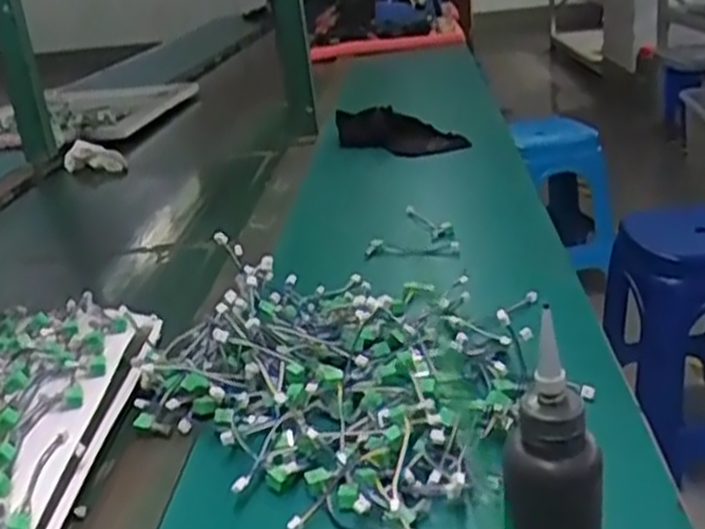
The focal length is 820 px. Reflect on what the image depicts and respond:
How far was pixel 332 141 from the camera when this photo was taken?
4.461ft

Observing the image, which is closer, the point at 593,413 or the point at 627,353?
the point at 593,413

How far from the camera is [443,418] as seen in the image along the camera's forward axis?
52.6 cm

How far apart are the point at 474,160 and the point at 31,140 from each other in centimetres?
80.2

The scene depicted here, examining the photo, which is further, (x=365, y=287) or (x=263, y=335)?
(x=365, y=287)

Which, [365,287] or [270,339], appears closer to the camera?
[270,339]

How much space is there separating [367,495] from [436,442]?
0.191 feet

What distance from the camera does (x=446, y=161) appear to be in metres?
1.110

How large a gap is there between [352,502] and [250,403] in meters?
0.131

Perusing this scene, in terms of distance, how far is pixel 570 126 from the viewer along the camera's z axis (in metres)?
2.393

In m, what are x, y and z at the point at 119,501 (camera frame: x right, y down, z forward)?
(-0.146, 0.148, 0.523)

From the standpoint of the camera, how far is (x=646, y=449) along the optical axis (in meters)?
0.519

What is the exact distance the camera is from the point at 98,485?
0.552m

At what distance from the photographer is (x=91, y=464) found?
0.558 meters

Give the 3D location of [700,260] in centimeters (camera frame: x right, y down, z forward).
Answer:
(61.8, -0.7, 143.4)

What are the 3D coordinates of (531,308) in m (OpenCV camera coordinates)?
(0.159, 0.039, 0.724)

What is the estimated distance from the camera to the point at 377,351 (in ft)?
2.125

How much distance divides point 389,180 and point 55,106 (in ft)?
2.720

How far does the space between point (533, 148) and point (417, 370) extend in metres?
1.950

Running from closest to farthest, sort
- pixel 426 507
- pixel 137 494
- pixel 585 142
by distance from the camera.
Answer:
pixel 426 507
pixel 137 494
pixel 585 142

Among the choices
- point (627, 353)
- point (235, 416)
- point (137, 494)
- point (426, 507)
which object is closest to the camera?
point (426, 507)

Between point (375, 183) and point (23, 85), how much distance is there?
0.640 metres

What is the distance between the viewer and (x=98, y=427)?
1.911 ft
